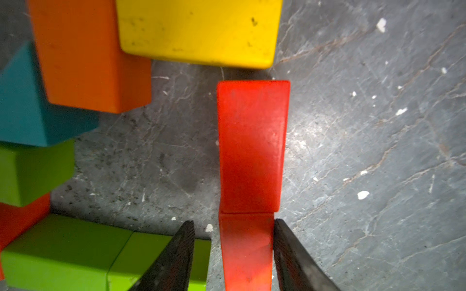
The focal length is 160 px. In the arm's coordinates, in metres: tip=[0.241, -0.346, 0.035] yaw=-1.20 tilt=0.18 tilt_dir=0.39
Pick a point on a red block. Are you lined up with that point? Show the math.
Red block: pixel (251, 102)
Where the gripper would land: (232, 232)
Offset right in the picture ≈ 0.007 m
Offset up in the picture ≈ 0.071 m
Picture right, in the arm's axes = (cos(yaw), sin(yaw)) = (cos(-1.20), sin(-1.20)) = (0.362, -0.932)
Picture up, in the arm's axes = (-sin(yaw), cos(yaw)) = (0.932, 0.362)
Move = offset right · picture right + offset up · picture up = 0.007 · (0.362, -0.932) + 0.071 · (0.932, 0.362) = (0.069, 0.019) m
New position = tip + move = (0.241, -0.346) + (0.069, 0.019) = (0.310, -0.327) m
Distance to move = √(0.069² + 0.019²) = 0.072 m
Lined up (within 0.02 m)? 0.072 ≥ 0.02, so no
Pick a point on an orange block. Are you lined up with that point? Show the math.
Orange block: pixel (246, 229)
Where the gripper would land: (232, 232)
Offset right in the picture ≈ 0.007 m
Offset up in the picture ≈ 0.010 m
Picture right, in the arm's axes = (cos(yaw), sin(yaw)) = (cos(-1.20), sin(-1.20)) = (0.362, -0.932)
Picture up, in the arm's axes = (-sin(yaw), cos(yaw)) = (0.932, 0.362)
Move = offset right · picture right + offset up · picture up = 0.007 · (0.362, -0.932) + 0.010 · (0.932, 0.362) = (0.012, -0.003) m
New position = tip + move = (0.241, -0.346) + (0.012, -0.003) = (0.253, -0.349) m
Distance to move = √(0.012² + (-0.003)²) = 0.012 m
Lined up (within 0.02 m)? 0.012 < 0.02, so yes
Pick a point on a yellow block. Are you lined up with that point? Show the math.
Yellow block: pixel (216, 32)
Where the gripper would land: (232, 232)
Offset right in the picture ≈ -0.006 m
Offset up in the picture ≈ 0.094 m
Picture right, in the arm's axes = (cos(yaw), sin(yaw)) = (cos(-1.20), sin(-1.20)) = (0.362, -0.932)
Picture up, in the arm's axes = (-sin(yaw), cos(yaw)) = (0.932, 0.362)
Move = offset right · picture right + offset up · picture up = -0.006 · (0.362, -0.932) + 0.094 · (0.932, 0.362) = (0.085, 0.040) m
New position = tip + move = (0.241, -0.346) + (0.085, 0.040) = (0.326, -0.306) m
Distance to move = √(0.085² + 0.040²) = 0.094 m
Lined up (within 0.02 m)? 0.094 ≥ 0.02, so no
